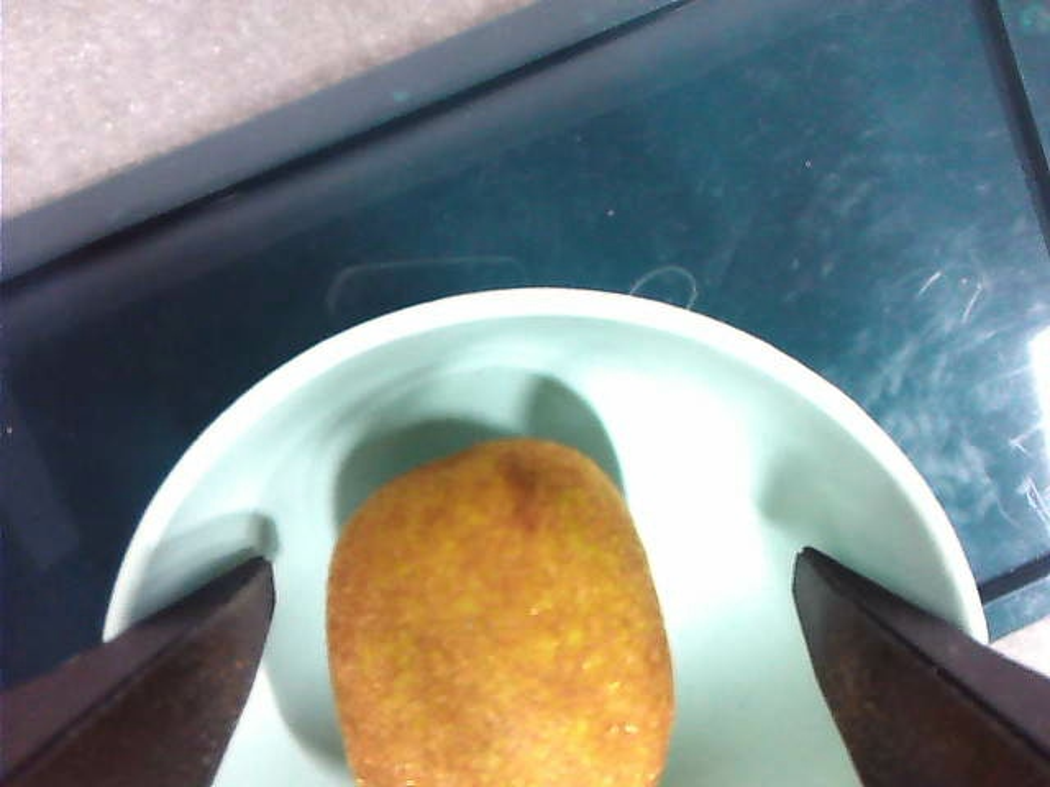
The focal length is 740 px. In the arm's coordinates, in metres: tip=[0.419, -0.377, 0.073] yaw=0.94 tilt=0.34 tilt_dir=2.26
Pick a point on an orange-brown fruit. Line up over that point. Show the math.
Orange-brown fruit: pixel (501, 615)
Spot straight below the gripper: (543, 573)
Error right in the picture ≈ -0.008 m
Error up in the picture ≈ -0.002 m
Picture right, in the arm's axes = (cos(yaw), sin(yaw)) = (cos(0.94), sin(0.94)) = (0.590, 0.808)
Picture up, in the arm's axes = (-sin(yaw), cos(yaw)) = (-0.808, 0.590)
Move = error right · picture right + error up · picture up = -0.008 · (0.590, 0.808) + (-0.002) · (-0.808, 0.590) = (-0.003, -0.008) m
New position = tip + move = (0.419, -0.377) + (-0.003, -0.008) = (0.416, -0.385) m
Distance to move = √((-0.003)² + (-0.008)²) = 0.009 m
Lined up before the move (within 0.02 m)? 0.009 < 0.02, so yes
